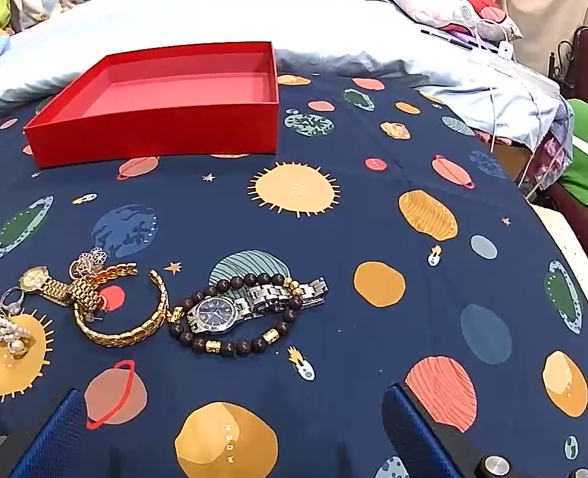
How far does the spot at pixel x=54, y=92 lie from the point of view of this shot in mm?

Looks like 452 mm.

What's the length of the vector from the spot at pixel x=343, y=41 to the spot at pixel x=54, y=92 in mm?

My estimate is 472 mm.

How far off is the spot at pixel x=531, y=432 from whoever took this picture in mm?

Close to 159 mm.

Need depth of the spot at pixel x=42, y=65 from the camera. Report lengths in mm.

Maybe 462 mm.

nearer the camera? the spot at pixel x=154, y=4 or the spot at pixel x=110, y=256

That would be the spot at pixel x=110, y=256.

Relative to the camera, is the spot at pixel x=343, y=41 nearer than the spot at pixel x=236, y=284? True or false?

False.

Please determine how far apart the spot at pixel x=42, y=65 and the spot at pixel x=154, y=4 are. Report lengths in mm.

537 mm

